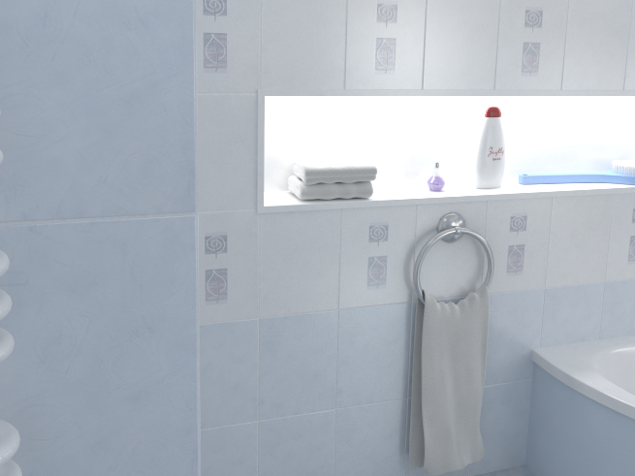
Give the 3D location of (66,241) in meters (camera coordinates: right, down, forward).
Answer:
(-0.26, 0.00, 0.92)

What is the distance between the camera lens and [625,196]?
2940 millimetres

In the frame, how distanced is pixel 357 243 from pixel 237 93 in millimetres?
592

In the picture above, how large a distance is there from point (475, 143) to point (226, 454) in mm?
1297

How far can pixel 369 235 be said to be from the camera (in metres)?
2.64

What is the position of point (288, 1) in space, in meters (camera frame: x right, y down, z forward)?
(-0.08, -0.66, 2.38)

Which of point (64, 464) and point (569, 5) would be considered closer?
point (64, 464)

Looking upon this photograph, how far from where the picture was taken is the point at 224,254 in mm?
2505

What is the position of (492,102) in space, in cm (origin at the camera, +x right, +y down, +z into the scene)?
(60, -46, 289)

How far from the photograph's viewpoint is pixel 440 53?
2.57 meters

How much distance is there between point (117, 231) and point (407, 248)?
6.01 ft

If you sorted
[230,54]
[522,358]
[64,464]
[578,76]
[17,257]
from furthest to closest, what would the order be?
[522,358]
[578,76]
[230,54]
[64,464]
[17,257]

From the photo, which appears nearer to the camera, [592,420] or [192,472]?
[192,472]

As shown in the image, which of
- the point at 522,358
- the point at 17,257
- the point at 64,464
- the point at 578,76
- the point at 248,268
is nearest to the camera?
the point at 17,257

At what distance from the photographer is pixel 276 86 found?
243 centimetres

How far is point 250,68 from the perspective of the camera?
2396 millimetres

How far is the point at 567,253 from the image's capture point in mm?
2914

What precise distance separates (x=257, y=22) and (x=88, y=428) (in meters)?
1.61

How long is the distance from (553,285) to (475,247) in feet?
1.16

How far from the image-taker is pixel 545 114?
9.75ft

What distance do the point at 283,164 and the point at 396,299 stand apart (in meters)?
0.56

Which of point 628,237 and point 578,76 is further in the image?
point 628,237

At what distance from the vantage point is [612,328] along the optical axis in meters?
3.06
